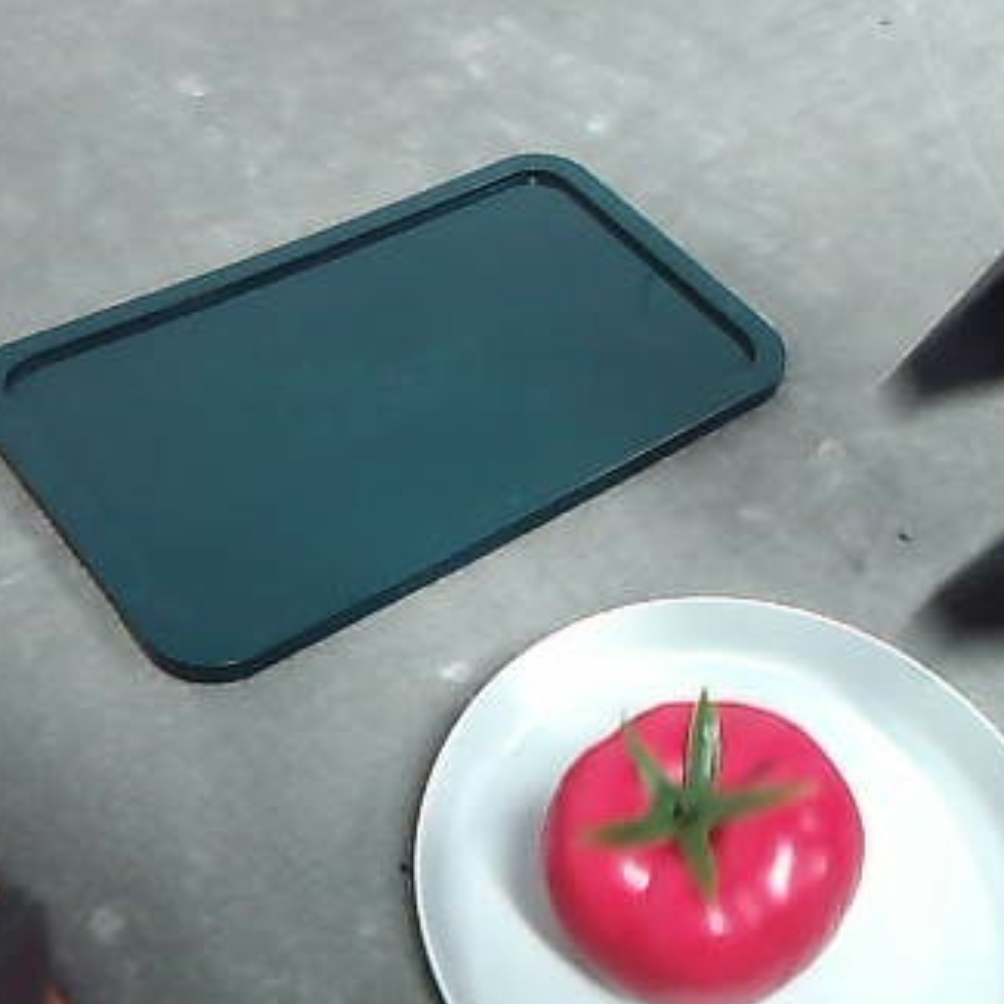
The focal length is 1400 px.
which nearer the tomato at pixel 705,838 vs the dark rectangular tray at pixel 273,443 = tomato
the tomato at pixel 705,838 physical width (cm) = 8.4
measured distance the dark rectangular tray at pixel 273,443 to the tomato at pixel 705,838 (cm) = 22.3
